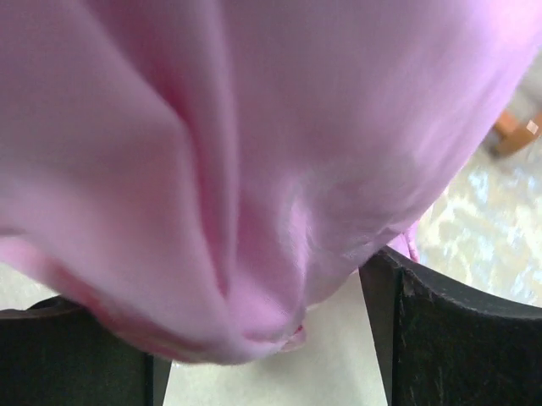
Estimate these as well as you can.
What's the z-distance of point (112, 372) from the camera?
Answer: 7.8 centimetres.
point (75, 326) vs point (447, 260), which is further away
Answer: Point (447, 260).
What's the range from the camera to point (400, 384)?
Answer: 10.0 centimetres.
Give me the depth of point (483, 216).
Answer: 21.7 centimetres.
